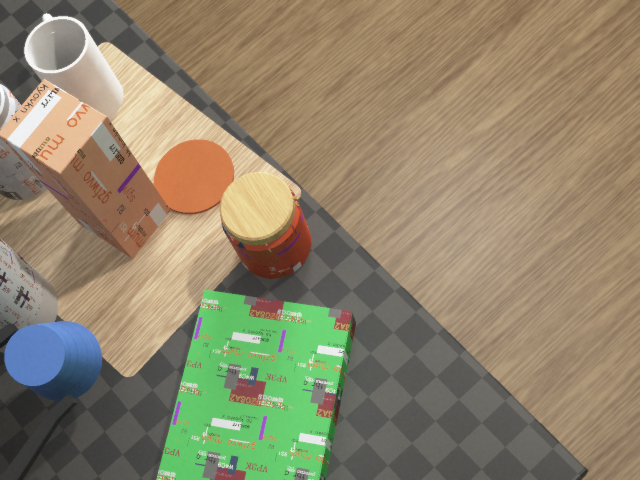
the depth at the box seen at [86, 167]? Roughly 34.5 in
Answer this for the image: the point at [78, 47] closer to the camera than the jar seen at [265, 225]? No
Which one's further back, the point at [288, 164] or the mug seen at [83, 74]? The point at [288, 164]
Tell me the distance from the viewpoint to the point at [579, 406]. Roughly 72.2 in
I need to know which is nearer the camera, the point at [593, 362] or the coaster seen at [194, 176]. The coaster seen at [194, 176]
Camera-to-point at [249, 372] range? Roughly 36.5 in
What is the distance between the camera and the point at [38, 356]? Roughly 32.7 in
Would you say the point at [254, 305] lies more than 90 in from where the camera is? No
